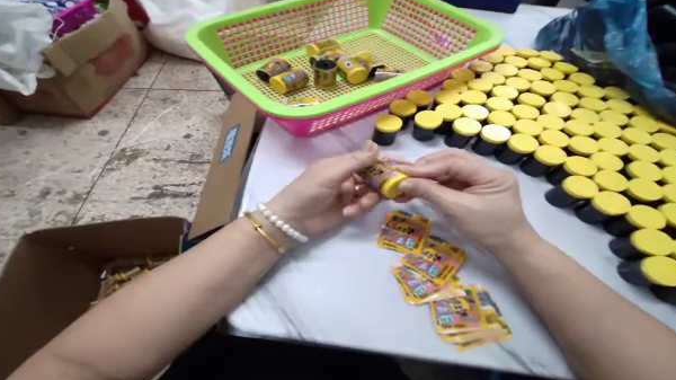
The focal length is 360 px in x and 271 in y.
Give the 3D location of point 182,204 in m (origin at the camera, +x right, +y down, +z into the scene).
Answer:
(-0.489, 0.056, 1.149)

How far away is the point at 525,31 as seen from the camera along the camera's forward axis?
0.605m

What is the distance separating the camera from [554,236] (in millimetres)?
403

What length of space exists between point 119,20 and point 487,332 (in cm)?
164.2

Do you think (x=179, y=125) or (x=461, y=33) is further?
(x=179, y=125)

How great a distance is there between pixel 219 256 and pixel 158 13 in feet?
5.064

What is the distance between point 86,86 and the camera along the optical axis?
4.030 ft

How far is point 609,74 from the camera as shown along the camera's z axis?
463mm

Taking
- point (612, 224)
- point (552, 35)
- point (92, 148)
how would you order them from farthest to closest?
1. point (92, 148)
2. point (552, 35)
3. point (612, 224)

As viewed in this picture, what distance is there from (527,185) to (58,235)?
961 millimetres

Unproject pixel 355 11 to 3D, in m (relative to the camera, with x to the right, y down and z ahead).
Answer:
(0.026, -0.371, 0.529)

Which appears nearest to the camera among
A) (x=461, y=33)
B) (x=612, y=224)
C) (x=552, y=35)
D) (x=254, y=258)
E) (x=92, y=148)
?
(x=254, y=258)

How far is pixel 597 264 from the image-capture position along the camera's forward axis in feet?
1.272

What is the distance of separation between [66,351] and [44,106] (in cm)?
137.2

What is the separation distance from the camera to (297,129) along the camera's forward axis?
43.9cm

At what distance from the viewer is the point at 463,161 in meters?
0.305

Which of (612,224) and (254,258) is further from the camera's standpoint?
(612,224)

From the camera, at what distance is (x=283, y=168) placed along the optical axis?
0.429m

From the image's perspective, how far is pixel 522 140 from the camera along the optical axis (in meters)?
0.410

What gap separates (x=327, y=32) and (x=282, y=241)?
436 millimetres

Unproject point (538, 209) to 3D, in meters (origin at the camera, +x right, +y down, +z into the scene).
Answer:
(0.222, 0.027, 0.416)

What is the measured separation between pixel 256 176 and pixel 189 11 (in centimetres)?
138.2
